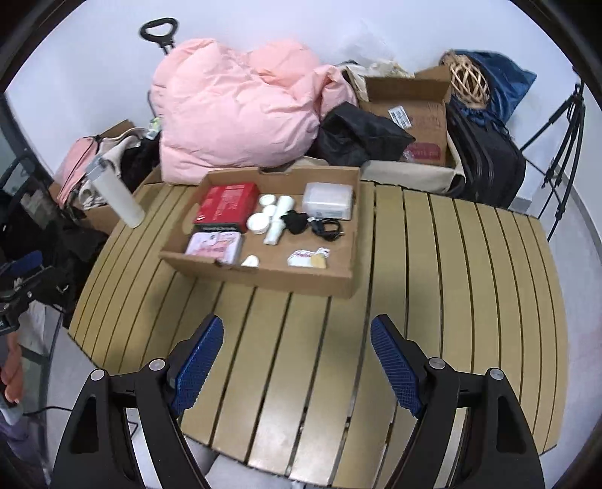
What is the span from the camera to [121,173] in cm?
55.2

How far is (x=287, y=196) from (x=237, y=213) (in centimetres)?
9.2

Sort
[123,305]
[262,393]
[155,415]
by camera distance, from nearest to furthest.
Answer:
[155,415], [262,393], [123,305]

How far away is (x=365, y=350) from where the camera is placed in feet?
0.905

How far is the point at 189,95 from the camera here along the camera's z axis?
0.363m

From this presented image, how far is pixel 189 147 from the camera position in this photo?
41.4 centimetres

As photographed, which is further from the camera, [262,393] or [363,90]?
[363,90]

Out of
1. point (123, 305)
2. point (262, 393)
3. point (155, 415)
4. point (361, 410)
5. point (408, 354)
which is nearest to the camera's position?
point (155, 415)

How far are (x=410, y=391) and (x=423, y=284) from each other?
28.5 cm

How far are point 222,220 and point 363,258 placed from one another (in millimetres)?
243

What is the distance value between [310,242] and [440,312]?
0.231m

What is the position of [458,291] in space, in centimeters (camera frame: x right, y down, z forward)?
(24.8, 5.9, 28.8)

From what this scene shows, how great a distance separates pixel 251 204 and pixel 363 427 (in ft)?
1.325

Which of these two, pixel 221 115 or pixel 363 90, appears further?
pixel 363 90

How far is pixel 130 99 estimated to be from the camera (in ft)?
2.329

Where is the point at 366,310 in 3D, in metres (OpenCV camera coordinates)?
(0.097, 0.080, 0.305)

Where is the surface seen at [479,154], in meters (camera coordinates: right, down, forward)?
(0.382, -0.206, 0.336)

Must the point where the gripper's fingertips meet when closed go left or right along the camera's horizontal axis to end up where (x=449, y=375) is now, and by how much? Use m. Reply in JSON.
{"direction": "right", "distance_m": 0.053}

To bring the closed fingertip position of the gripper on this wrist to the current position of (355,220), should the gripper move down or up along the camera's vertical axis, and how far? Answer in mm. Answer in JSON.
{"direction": "up", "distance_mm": 81}

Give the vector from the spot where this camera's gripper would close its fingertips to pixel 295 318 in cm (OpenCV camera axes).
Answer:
(-0.2, 5.5, 18.5)

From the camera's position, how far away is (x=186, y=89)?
0.360 meters

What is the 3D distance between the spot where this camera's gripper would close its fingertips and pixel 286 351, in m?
0.189

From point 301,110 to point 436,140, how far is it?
0.335 meters

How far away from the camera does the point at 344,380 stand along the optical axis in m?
0.260

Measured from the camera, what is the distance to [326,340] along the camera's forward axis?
292mm

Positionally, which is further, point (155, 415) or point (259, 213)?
point (259, 213)

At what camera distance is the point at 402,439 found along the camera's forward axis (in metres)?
0.200
